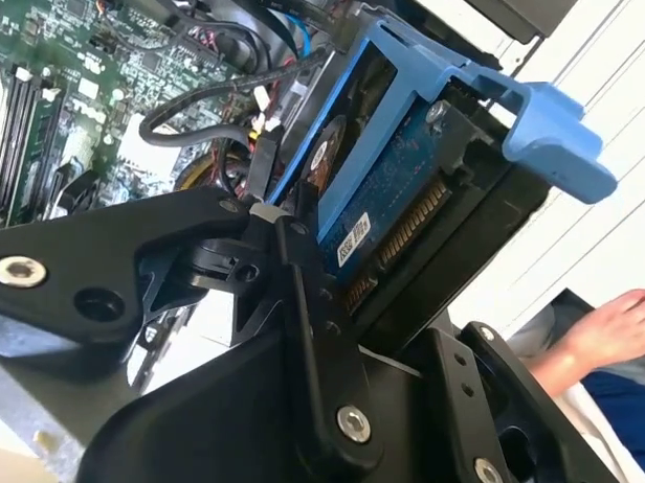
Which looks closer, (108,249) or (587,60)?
(108,249)

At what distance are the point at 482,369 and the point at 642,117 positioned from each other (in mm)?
366

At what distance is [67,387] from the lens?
6.3 centimetres

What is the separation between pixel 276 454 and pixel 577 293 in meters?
0.655

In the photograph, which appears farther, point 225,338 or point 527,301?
point 527,301

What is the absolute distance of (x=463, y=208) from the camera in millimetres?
86

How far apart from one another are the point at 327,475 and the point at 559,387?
0.658 m

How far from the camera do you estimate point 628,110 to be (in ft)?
1.147

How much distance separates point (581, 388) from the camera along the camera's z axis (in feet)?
2.073

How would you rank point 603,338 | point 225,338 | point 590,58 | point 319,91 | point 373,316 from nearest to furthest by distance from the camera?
point 373,316 < point 319,91 < point 225,338 < point 590,58 < point 603,338

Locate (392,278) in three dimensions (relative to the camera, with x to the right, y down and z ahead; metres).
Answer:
(0.016, 0.009, 0.097)

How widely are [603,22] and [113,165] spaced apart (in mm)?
416

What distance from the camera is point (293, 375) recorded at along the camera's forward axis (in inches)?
2.91

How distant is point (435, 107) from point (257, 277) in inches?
2.38

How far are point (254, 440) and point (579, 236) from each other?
45.1 centimetres

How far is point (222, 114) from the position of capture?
0.338m

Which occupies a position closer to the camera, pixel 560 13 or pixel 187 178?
pixel 560 13

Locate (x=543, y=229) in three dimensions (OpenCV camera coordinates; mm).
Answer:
(224, -12, 415)

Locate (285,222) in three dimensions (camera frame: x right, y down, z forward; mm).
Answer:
(-10, -5, 113)

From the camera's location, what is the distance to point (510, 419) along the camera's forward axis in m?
0.100

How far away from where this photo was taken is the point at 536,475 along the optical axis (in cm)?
8.8

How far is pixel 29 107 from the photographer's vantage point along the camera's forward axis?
32.0cm

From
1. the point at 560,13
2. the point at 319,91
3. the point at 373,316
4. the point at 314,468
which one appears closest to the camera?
the point at 314,468
